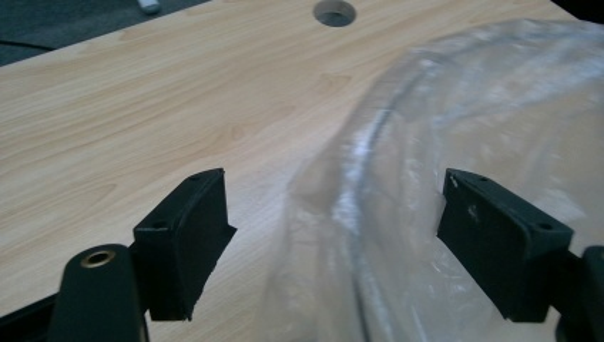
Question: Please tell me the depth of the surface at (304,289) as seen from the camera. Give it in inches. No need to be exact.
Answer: approximately 8 inches

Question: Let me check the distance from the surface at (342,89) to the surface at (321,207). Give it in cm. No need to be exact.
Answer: approximately 12 centimeters

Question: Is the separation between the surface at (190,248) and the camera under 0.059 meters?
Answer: no

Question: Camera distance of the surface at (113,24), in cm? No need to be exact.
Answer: approximately 124 centimeters

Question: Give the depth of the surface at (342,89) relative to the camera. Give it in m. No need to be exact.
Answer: approximately 0.30 meters

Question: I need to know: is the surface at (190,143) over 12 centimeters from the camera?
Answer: yes

